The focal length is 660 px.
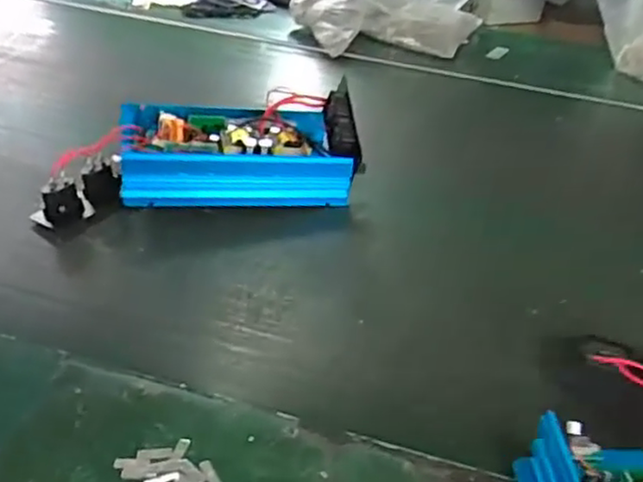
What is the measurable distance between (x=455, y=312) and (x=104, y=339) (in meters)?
0.367

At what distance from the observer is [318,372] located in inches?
27.77

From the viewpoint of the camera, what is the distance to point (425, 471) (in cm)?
49.8

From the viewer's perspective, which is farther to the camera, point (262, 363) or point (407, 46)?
point (407, 46)

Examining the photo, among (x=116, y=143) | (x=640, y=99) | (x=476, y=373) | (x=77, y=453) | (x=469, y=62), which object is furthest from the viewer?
(x=469, y=62)

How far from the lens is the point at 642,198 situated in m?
1.431

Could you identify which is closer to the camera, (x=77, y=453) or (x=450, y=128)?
(x=77, y=453)

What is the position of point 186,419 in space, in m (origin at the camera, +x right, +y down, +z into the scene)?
(-0.107, 0.143, 0.528)

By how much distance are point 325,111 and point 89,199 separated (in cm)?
30.2

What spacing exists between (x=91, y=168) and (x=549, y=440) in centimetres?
58.7

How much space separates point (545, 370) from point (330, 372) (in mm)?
223

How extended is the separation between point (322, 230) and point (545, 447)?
1.221 ft

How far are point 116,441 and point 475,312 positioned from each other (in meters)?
0.353

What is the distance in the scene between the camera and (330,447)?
0.512 metres

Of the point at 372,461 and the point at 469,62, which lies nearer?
the point at 372,461

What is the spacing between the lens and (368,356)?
697 mm

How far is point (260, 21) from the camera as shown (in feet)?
4.050

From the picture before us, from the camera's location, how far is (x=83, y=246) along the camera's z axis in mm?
737

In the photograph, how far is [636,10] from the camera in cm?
103.9

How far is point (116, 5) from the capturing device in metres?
1.321

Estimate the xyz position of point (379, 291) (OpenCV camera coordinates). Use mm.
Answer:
(63, 56, 713)

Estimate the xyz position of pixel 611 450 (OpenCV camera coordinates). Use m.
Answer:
(0.241, 0.174, 0.534)

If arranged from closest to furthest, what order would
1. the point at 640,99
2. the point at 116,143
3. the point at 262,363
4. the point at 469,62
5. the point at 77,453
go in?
the point at 77,453, the point at 262,363, the point at 116,143, the point at 640,99, the point at 469,62
